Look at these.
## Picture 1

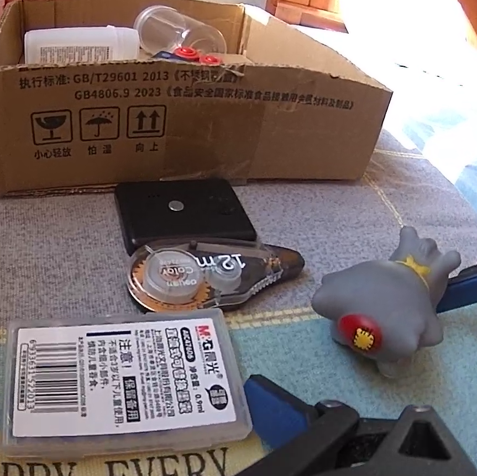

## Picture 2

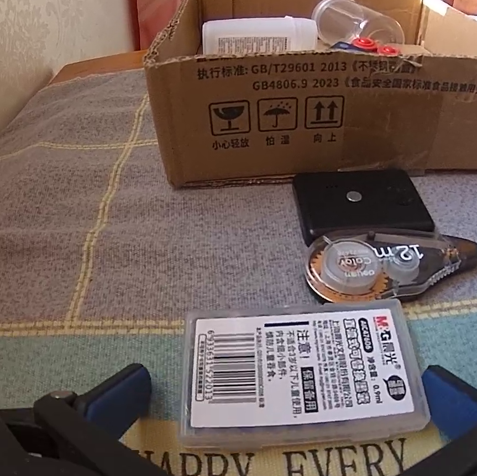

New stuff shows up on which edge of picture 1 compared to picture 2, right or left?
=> right
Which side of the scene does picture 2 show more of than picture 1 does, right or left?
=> left
